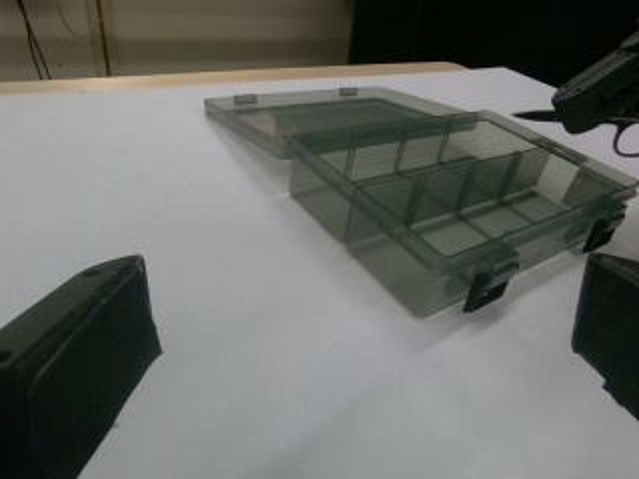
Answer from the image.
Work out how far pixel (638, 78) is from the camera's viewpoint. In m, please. ~0.205 meters
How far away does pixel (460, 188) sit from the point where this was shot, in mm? ~282 millimeters
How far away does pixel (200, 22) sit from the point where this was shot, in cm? ~150.5 centimeters
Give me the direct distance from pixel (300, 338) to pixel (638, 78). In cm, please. ~20.1 centimeters
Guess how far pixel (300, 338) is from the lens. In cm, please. ~19.3 centimeters
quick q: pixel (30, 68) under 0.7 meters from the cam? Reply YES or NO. NO
